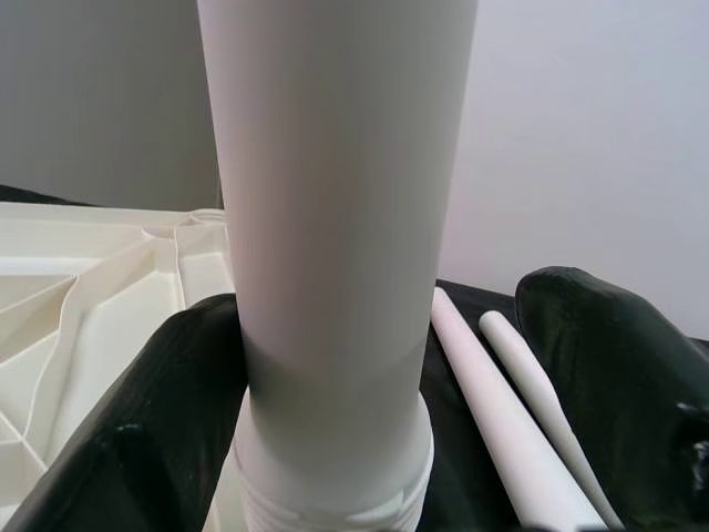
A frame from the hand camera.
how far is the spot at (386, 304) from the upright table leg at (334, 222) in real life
1.6 centimeters

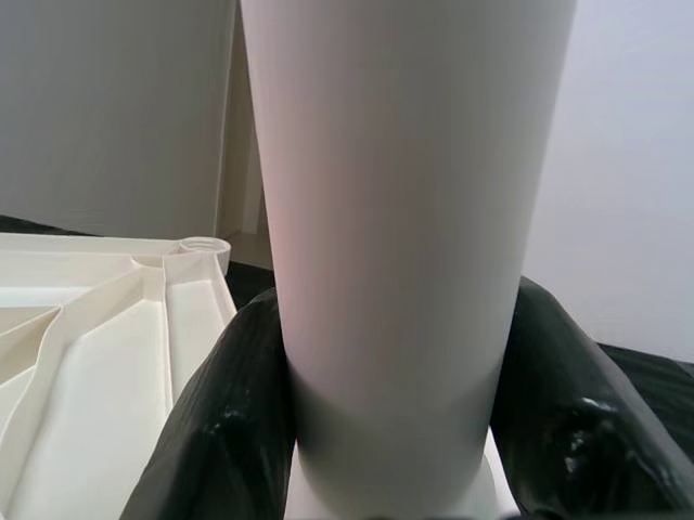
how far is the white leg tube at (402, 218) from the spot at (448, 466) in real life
4.2 centimeters

